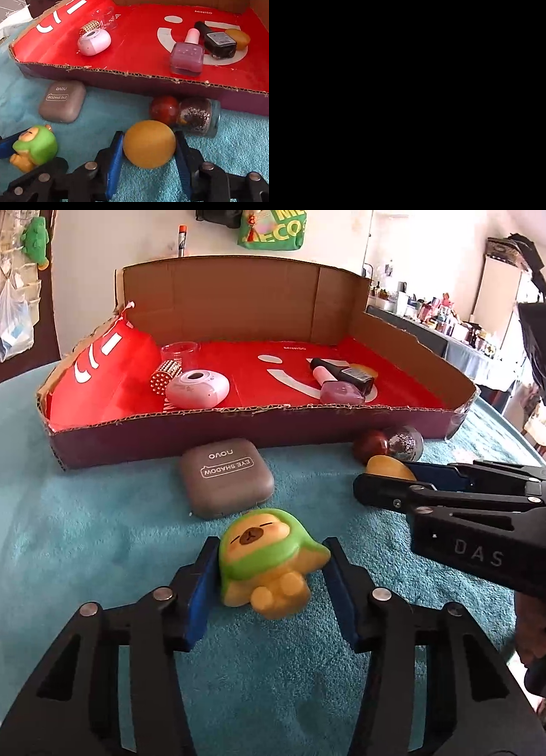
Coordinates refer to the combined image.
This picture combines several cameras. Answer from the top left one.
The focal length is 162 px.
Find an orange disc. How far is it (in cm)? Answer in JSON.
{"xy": [149, 143], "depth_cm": 10.5}
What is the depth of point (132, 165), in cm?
11.5
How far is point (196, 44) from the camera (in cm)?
16.8
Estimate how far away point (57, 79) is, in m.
0.181
